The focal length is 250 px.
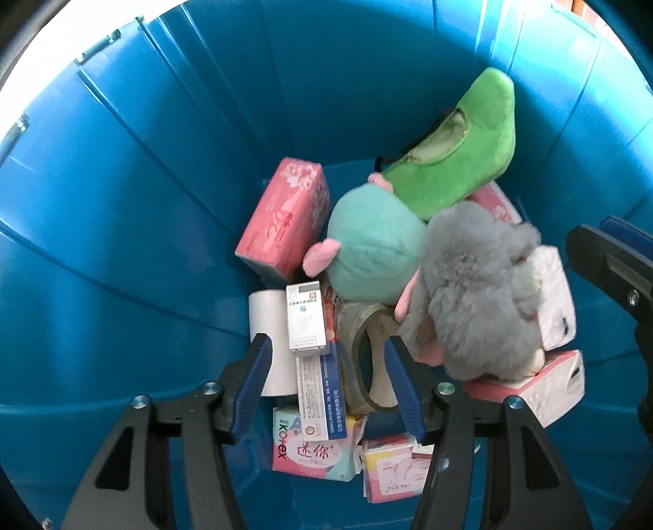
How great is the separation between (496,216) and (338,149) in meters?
0.208

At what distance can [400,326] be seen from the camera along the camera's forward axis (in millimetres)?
200

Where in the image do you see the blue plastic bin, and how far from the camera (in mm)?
(142, 212), 123 mm

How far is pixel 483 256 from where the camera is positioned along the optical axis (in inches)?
5.99

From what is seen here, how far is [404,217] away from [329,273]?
3.27 inches

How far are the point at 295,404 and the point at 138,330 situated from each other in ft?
0.568

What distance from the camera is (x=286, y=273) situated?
0.235m

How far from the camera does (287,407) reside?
227 millimetres

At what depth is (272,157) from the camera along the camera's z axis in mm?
295

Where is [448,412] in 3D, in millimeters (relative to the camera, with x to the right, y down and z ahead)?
(38, 43, 64)

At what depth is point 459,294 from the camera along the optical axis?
0.157 meters

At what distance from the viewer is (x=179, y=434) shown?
6.3 centimetres

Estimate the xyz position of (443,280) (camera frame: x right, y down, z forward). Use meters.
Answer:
(0.084, 0.003, 0.168)

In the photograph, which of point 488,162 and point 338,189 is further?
point 338,189

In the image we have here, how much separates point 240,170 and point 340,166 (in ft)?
0.444

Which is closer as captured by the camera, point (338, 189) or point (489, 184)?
point (489, 184)

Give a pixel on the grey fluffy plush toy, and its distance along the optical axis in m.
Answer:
[477,297], 0.149 m

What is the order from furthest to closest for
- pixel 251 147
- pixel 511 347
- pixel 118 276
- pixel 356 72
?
1. pixel 251 147
2. pixel 356 72
3. pixel 511 347
4. pixel 118 276

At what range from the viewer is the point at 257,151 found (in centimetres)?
28.0

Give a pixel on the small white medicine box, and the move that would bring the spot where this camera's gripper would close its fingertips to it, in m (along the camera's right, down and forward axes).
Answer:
(306, 323), offset (-0.017, 0.004, 0.075)
